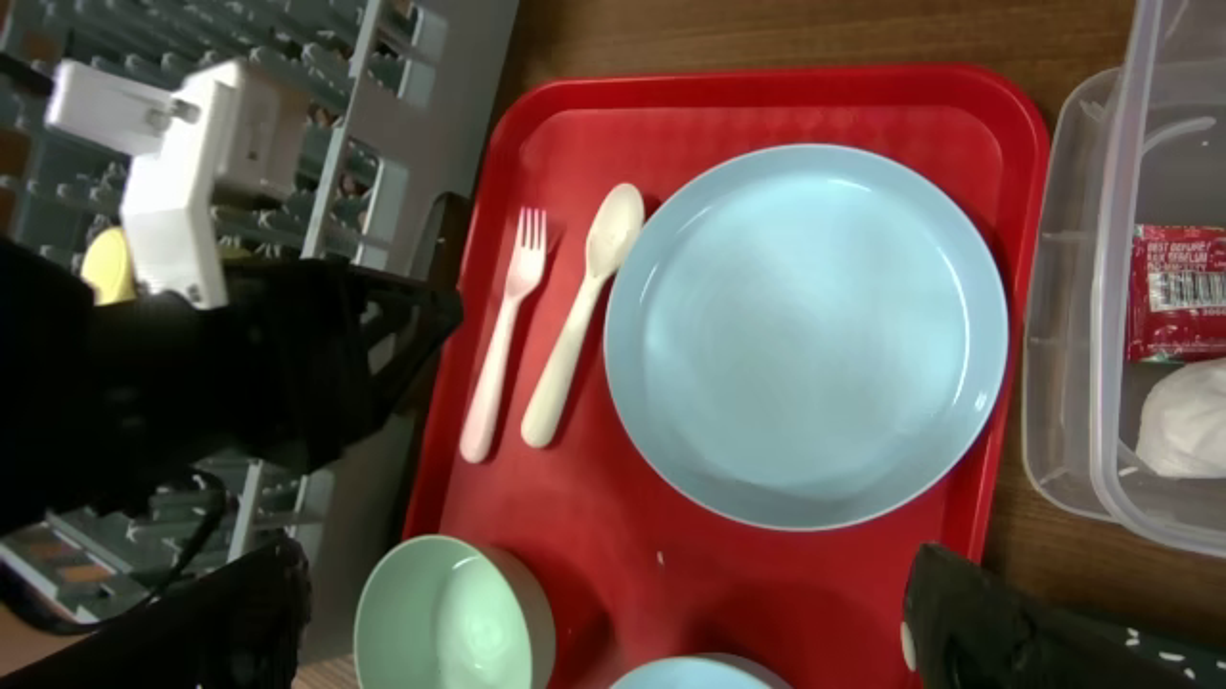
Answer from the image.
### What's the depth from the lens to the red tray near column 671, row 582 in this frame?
approx. 319 millimetres

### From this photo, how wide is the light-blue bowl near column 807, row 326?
approx. 184 millimetres

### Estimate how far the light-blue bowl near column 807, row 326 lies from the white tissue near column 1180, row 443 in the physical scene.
approx. 142 millimetres

